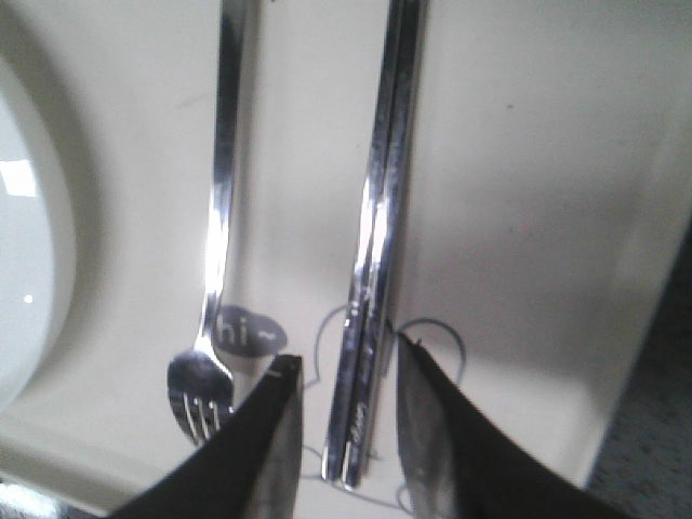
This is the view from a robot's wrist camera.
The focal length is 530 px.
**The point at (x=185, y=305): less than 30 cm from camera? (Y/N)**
Y

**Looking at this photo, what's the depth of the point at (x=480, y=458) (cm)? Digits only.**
7.3

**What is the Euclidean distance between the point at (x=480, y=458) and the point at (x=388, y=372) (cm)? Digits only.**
9.8

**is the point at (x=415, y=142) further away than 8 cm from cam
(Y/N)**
Y

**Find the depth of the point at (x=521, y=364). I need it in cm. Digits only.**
15.7

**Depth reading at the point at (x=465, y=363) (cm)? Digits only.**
16.2

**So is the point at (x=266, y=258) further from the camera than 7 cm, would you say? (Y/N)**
Y

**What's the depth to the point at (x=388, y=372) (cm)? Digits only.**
17.0

